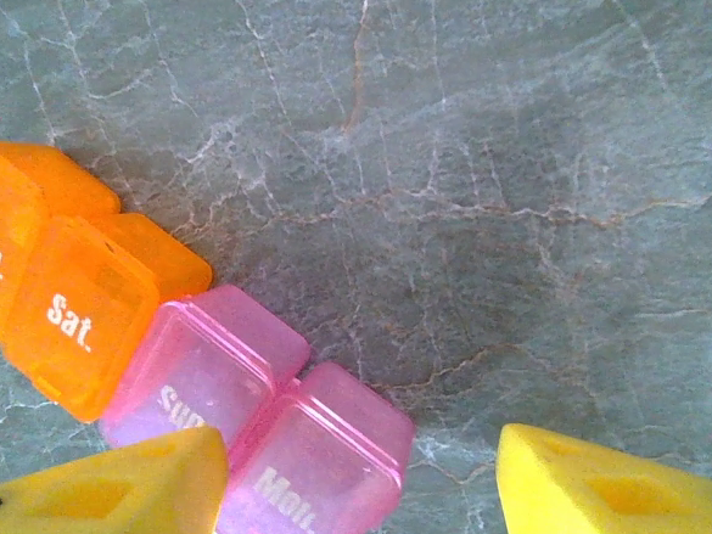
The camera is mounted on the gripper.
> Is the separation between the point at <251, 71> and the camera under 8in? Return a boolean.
True
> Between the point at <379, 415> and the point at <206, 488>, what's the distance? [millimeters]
35
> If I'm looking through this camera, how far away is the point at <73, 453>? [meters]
0.137
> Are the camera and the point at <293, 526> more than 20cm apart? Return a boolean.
False
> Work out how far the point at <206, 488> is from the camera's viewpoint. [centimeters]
8.4
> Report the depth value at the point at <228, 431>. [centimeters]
8.9
